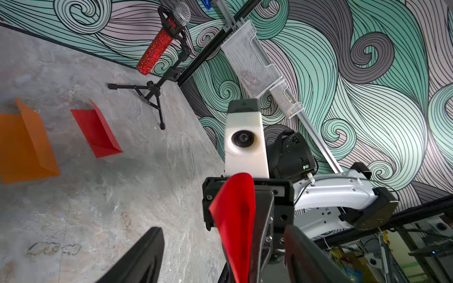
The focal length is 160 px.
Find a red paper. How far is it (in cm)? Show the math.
Location: (90, 119)
Opposite edges: (85, 110), (109, 155)
Apparent span = √((109 - 85)² + (155 - 110)²) = 51 px
Real span ≈ 11.9 cm
Depth = focal length × real span / apparent span = 160 × 11.9 / 51 = 37.3 cm
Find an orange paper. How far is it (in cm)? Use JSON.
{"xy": [40, 163], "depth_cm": 27.0}
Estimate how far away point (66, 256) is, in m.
0.238
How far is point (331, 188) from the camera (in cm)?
30.4
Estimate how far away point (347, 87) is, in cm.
63.6
